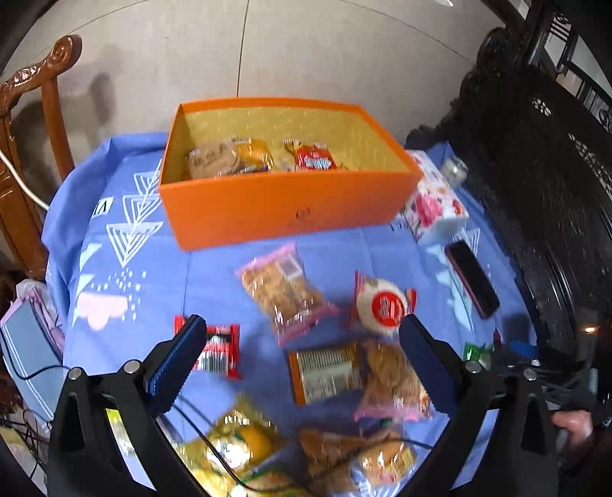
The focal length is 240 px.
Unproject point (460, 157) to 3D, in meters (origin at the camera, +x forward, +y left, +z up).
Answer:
(0.474, -0.410, 0.245)

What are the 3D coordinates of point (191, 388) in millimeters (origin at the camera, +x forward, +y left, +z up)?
(202, 120, -147)

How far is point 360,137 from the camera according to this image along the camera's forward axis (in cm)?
41.2

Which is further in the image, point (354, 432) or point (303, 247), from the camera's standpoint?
point (303, 247)

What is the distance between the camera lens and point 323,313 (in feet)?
0.870

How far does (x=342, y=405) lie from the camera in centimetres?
22.2

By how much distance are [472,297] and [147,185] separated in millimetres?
609

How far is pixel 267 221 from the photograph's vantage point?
0.287 m

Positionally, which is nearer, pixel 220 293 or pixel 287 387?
pixel 287 387

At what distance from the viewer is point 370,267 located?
0.333 meters

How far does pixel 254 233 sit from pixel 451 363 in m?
0.269

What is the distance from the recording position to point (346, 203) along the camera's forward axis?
30.2 cm

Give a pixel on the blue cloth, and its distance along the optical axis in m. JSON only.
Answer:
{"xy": [134, 268], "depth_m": 0.258}

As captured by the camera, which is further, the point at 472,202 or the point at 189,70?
the point at 472,202

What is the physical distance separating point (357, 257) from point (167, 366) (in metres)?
0.301

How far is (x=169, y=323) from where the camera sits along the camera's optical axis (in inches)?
9.22

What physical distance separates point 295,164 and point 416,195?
0.212m

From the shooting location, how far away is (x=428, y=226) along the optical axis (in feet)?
1.110
